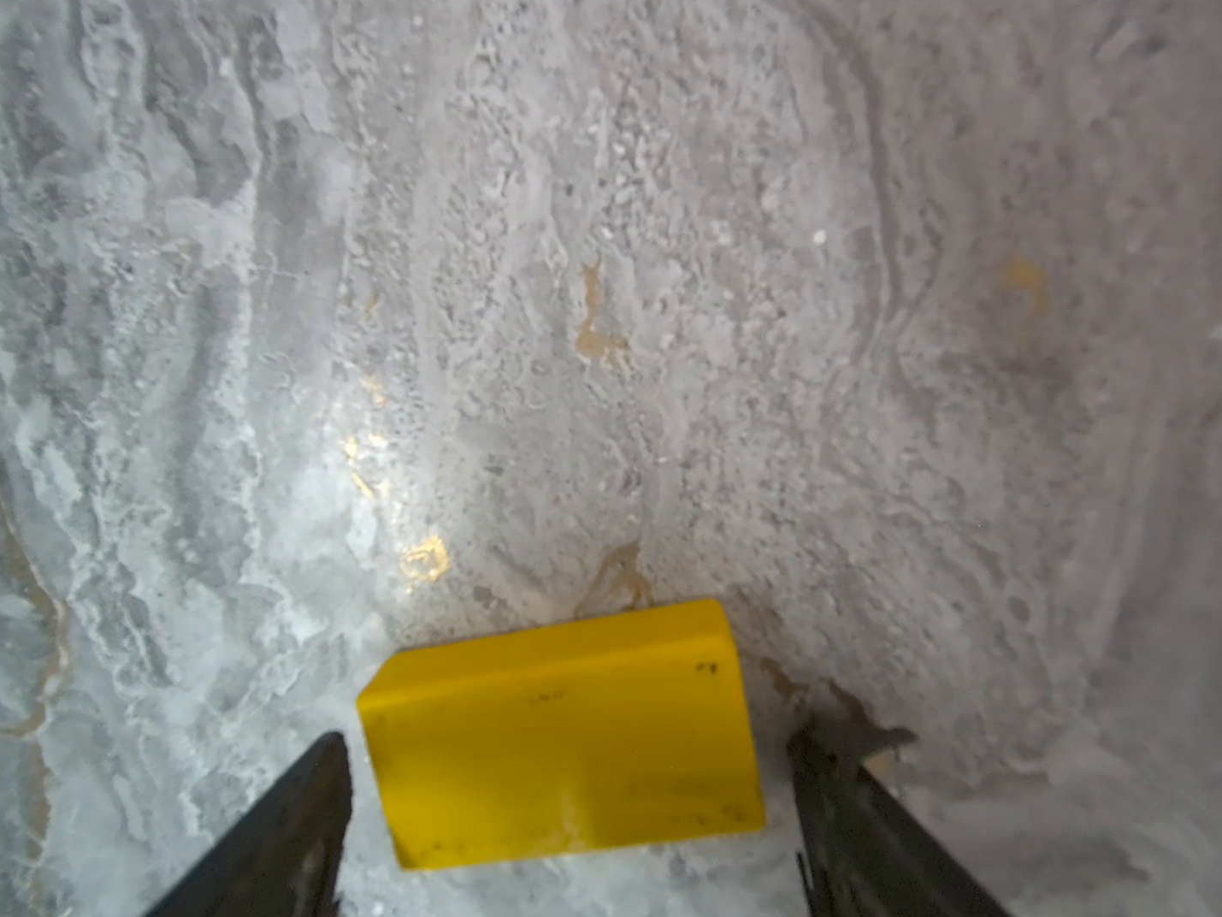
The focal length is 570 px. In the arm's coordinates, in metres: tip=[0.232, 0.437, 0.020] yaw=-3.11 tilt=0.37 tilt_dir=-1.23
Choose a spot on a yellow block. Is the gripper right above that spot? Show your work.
Yellow block: at (550, 740)
Going straight down, the gripper lands at: (580, 768)
Error right in the image ≈ -0.004 m
Error up in the image ≈ 0.010 m
Image right, in the arm's axes = (cos(yaw), sin(yaw)) = (cos(-3.11), sin(-3.11)) = (-1.000, -0.032)
Image up, in the arm's axes = (-sin(yaw), cos(yaw)) = (0.032, -1.000)
Move = error right * image right + error up * image up = -0.004 * (-1.000, -0.032) + 0.010 * (0.032, -1.000) = (0.004, -0.010) m
Goal = tip + move = (0.232, 0.437) + (0.004, -0.010) = (0.236, 0.427) m
Distance to move = sqrt(0.004^2 + (-0.010)^2) = 0.011 m
Lined up (within 0.02 m)? 0.011 < 0.02, so yes
